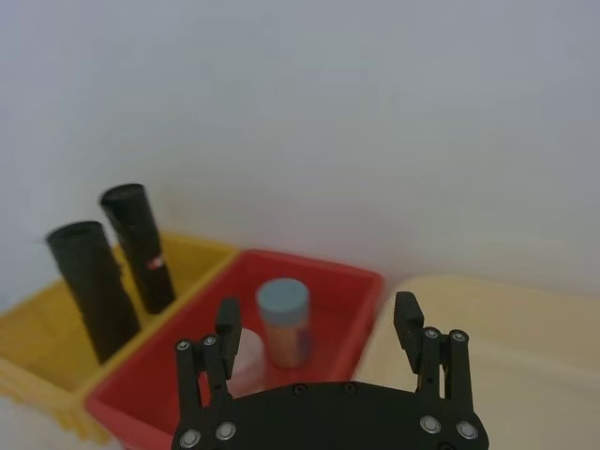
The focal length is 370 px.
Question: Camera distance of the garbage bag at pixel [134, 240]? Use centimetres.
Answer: Roughly 41.3 centimetres.

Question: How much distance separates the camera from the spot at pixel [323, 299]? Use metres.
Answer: About 0.427 metres from the camera.

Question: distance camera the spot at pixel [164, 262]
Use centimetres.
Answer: Around 45.4 centimetres.

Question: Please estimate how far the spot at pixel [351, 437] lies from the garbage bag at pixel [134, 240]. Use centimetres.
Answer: Approximately 37.8 centimetres.

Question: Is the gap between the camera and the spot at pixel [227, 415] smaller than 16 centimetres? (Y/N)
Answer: Y

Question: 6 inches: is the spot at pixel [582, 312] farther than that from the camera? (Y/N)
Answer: Y

